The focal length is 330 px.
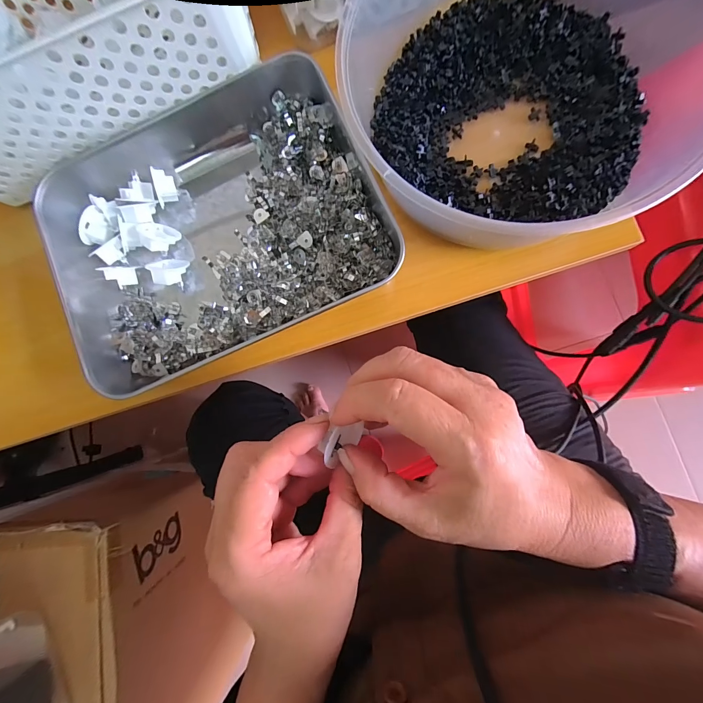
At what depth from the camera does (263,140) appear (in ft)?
0.957

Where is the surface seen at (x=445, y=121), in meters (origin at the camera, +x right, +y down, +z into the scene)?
(0.078, -0.190, 0.276)

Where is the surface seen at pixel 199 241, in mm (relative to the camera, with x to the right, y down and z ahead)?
(-135, -98, 297)

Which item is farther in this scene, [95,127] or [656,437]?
[656,437]

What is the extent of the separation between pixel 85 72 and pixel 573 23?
0.354 m

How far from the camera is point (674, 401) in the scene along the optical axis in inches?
46.36

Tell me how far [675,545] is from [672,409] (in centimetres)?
141.5

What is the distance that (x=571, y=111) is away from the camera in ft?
0.865

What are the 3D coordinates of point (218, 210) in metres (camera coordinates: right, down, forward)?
(-0.118, -0.125, 0.296)

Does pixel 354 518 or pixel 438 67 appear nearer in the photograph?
pixel 354 518

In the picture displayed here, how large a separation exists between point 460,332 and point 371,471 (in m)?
0.235

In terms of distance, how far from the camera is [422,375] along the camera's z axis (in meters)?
0.150

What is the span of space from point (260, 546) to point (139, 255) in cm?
28.1

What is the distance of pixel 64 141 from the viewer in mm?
259

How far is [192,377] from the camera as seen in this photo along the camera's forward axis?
0.286m

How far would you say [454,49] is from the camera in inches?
10.47

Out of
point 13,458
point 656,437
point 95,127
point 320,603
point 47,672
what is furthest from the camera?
point 13,458

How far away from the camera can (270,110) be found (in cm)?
28.9

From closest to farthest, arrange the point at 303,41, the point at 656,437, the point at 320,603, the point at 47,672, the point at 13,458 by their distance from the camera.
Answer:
the point at 320,603
the point at 303,41
the point at 47,672
the point at 656,437
the point at 13,458

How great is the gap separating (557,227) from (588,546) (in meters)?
0.168

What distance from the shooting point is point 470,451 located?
0.130m

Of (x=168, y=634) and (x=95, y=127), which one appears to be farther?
(x=168, y=634)

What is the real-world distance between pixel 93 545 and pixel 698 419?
1635 mm
